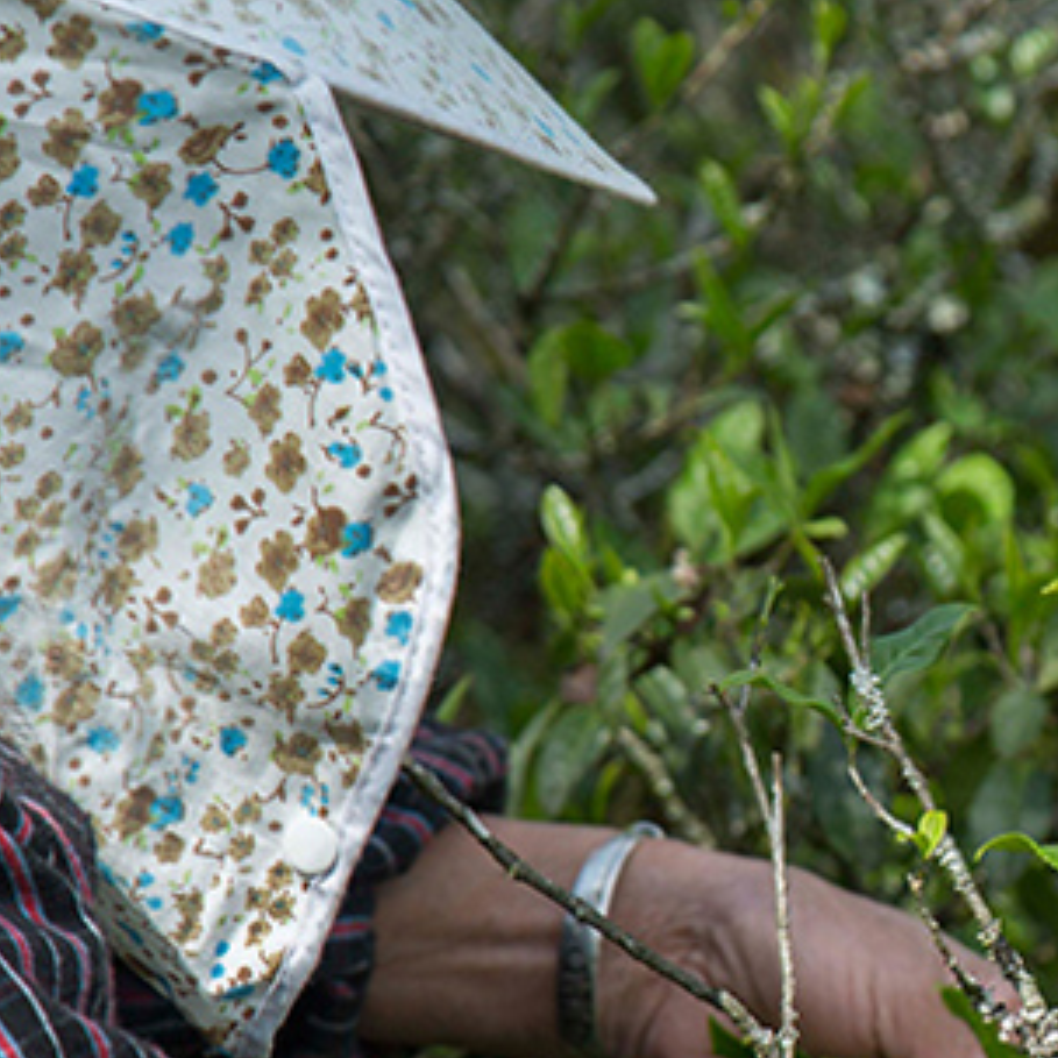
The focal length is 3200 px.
1. Find the depth of the silver bracelet.
991mm
2. I'd like the distance from the camera to the twig at (574, 902).
788mm
3. How far back from the lens is point (218, 920)?
842mm
4. camera to point (724, 979) longer than camera to point (371, 431)? (Y/N)
Y
5. the camera and point (151, 668) more than 500mm apart? (Y/N)
Y
6. I'm wondering how far the twig at (574, 902) is from the silver bracelet at (591, 941).
205mm
